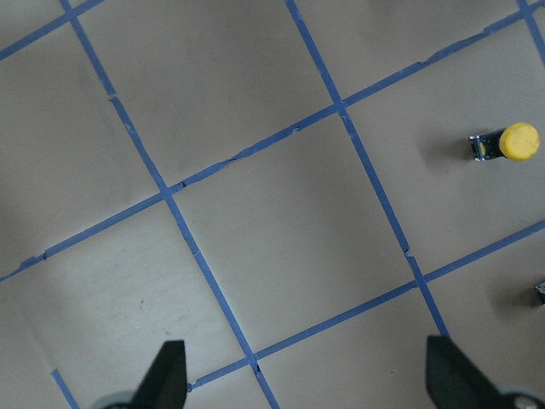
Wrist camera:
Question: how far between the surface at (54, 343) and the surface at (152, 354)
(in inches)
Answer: ~5.2 inches.

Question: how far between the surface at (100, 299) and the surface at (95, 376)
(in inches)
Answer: ~4.2 inches.

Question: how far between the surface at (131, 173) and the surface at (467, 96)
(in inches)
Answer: ~16.4 inches.

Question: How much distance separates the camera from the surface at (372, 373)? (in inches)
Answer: ~20.3 inches.

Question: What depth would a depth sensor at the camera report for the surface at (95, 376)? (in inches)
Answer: ~20.7 inches.

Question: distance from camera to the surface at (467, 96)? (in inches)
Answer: ~18.5 inches.

